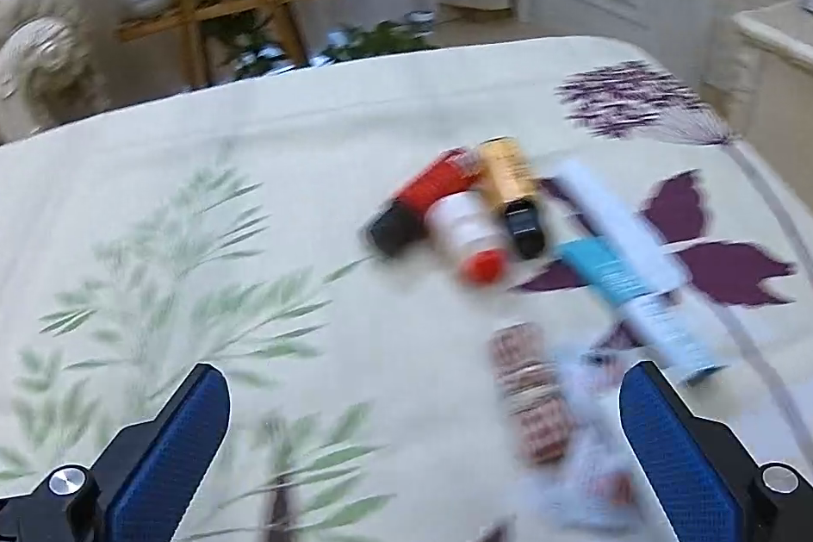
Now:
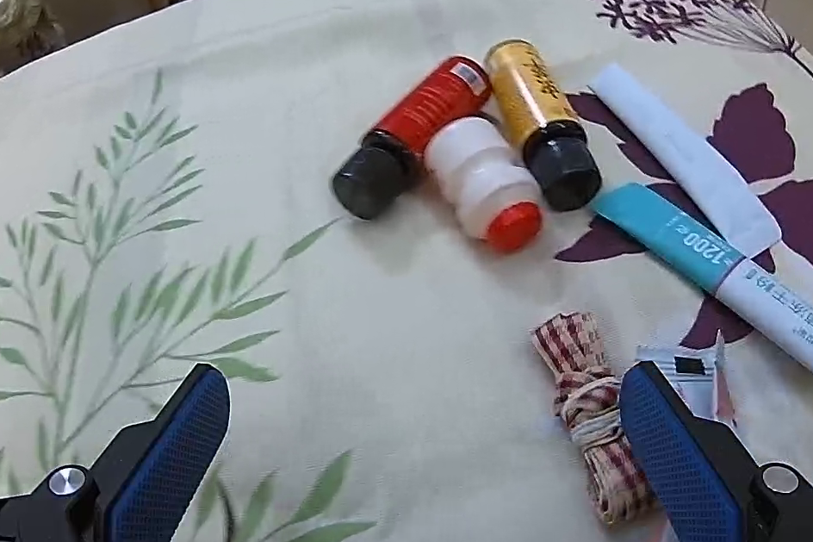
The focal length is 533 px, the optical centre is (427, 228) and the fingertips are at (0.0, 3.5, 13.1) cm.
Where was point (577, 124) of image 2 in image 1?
[534, 201]
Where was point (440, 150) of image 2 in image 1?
[438, 213]
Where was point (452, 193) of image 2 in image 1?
[444, 242]
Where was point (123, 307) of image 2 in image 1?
[203, 307]
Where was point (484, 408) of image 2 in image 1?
[455, 380]
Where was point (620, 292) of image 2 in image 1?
[556, 312]
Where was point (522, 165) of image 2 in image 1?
[496, 225]
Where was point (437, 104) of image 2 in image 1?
[439, 182]
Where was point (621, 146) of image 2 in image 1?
[572, 216]
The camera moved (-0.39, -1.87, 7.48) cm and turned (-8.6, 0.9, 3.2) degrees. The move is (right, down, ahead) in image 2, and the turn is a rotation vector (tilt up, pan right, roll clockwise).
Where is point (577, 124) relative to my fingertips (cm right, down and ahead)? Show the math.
In image 1: (534, 201)
Lens distortion: small
Corrected for the turn = (534, 201) rotated by (8.6, -0.9, -3.2) degrees = (523, 114)
Disparity in x = 523 - 577 = -54 px
Pixels from centre = 523 - 427 = 96 px
Depth = (focal length · move right - pixels from centre · move ahead) / disparity = (533 · (-0.39) - 96 · 7.48) / (-54) = (-207.87 - 718.08) / (-54) = -925.95 / (-54) = 17.1 cm
Right of the camera ≈ 5.0 cm
Down from the camera ≈ -3.5 cm
Offset = (right, down, depth) - fingertips = (5.0, -3.5, 17.1) - (0.0, 3.5, 13.1) = (5.0, -7.0, 4.0) cm
Between the fingers? no
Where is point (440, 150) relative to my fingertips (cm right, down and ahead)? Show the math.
In image 1: (438, 213)
Lens distortion: small
Corrected for the turn = (438, 213) rotated by (8.6, -0.9, -3.2) degrees = (427, 132)
Disparity in y = 132 - 150 = -18 px
Pixels from centre = 132 - 228 = -96 px
Depth = (focal length · move down - pixels from centre · move ahead) / disparity = (533 · (-1.87) - (-96) · 7.48) / (-18) = (-996.71 - (-718.08)) / (-18) = -278.63 / (-18) = 15.5 cm
Right of the camera = (x - centre x) · depth / focal length = (440 - 427) · 15.5 / 533 = 0.4 cm
Down from the camera = (y - centre y) · depth / focal length = (150 - 228) · 15.5 / 533 = -2.3 cm
Offset = (right, down, depth) - fingertips = (0.4, -2.3, 15.5) - (0.0, 3.5, 13.1) = (0.4, -5.8, 2.4) cm
Between the fingers? no
